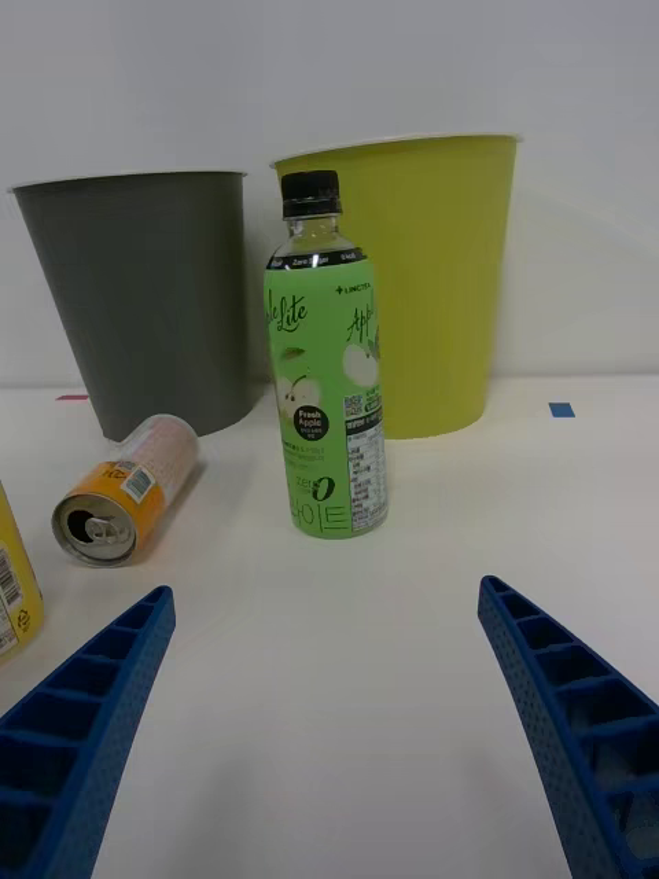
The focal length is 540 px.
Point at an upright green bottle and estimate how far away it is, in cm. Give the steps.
Pixel: (328, 370)
Opposite edges: (306, 172), (344, 537)
Span in the image = sqrt((344 - 306)^2 + (537 - 172)^2) = 367 px
Real span ≈ 20.5 cm
Depth = focal length * real span / span in the image = 540 * 20.5 / 367 = 30.2 cm
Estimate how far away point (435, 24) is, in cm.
47.4
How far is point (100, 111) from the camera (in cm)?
55.4
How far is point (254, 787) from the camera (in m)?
0.20
